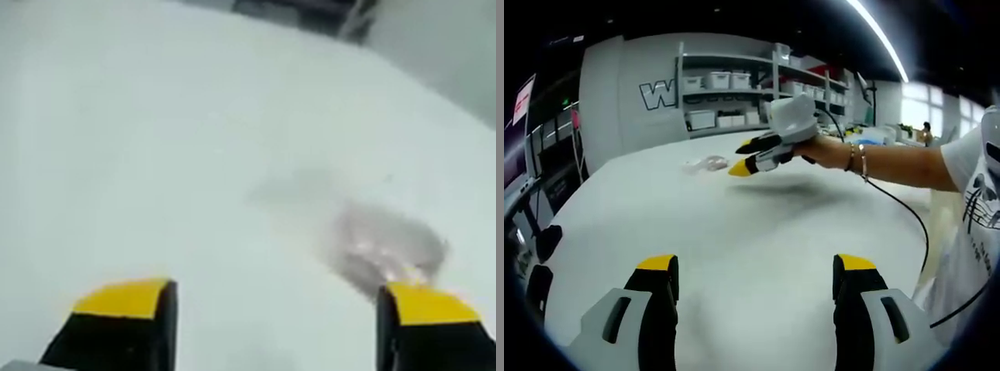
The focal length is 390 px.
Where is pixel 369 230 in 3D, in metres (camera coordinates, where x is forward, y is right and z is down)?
(0.245, 0.079, 0.031)

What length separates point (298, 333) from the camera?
16.9cm

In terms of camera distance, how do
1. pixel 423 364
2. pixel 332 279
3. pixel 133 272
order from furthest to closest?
pixel 332 279 → pixel 133 272 → pixel 423 364

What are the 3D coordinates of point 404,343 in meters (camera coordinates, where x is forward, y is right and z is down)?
(0.080, 0.035, 0.038)

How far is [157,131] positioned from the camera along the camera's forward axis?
0.263 metres

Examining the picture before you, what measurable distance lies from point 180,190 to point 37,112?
109mm

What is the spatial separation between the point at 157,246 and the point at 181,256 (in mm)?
13

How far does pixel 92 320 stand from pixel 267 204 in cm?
16.8

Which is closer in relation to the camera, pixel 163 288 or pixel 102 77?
pixel 163 288

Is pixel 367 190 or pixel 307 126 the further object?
pixel 307 126

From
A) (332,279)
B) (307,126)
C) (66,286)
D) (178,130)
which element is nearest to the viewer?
(66,286)

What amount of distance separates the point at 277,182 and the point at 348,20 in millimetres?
2509

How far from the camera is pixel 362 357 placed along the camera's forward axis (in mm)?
167

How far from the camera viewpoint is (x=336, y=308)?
19.0 centimetres

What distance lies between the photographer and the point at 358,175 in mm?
322

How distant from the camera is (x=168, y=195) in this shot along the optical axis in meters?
0.215

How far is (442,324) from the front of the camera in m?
0.084

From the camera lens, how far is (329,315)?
18.4 centimetres

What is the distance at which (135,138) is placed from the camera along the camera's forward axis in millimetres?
245

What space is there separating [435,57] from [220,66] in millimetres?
2249

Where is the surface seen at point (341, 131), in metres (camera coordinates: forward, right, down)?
(0.388, 0.097, -0.054)

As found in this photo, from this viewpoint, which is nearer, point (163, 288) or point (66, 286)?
point (163, 288)

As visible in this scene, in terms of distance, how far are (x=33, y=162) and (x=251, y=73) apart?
11.87 inches
